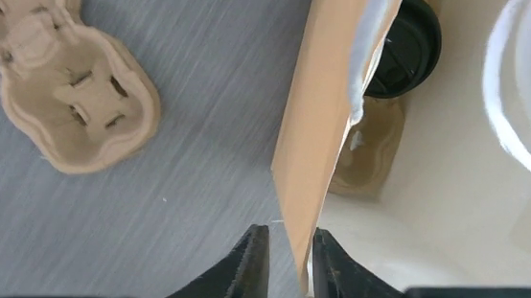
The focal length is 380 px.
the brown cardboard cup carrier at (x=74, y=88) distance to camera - 33.3 cm
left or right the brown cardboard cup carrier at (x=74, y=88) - left
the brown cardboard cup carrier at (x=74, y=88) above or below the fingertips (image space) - above
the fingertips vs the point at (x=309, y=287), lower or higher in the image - higher
